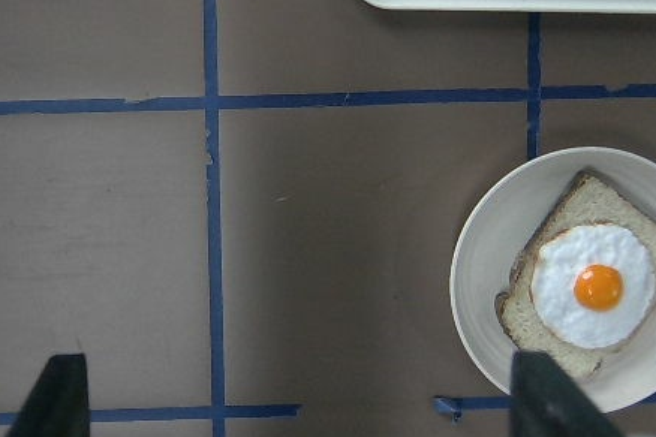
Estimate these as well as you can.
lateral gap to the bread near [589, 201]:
right by 9.4 inches
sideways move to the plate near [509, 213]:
right by 7.4 inches
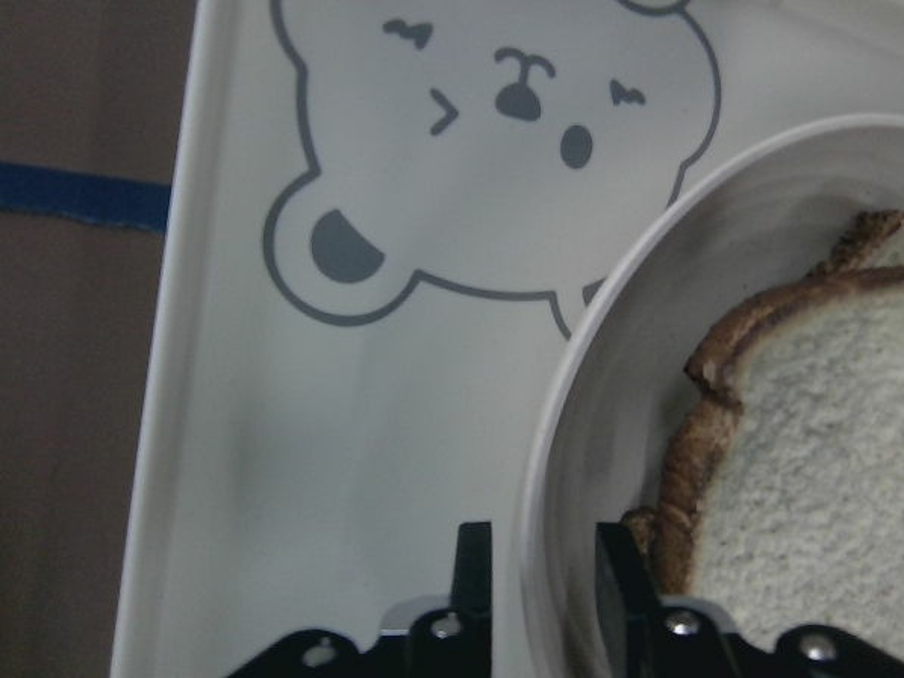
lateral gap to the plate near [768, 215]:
right by 2.5 inches
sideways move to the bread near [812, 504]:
right by 2.5 inches
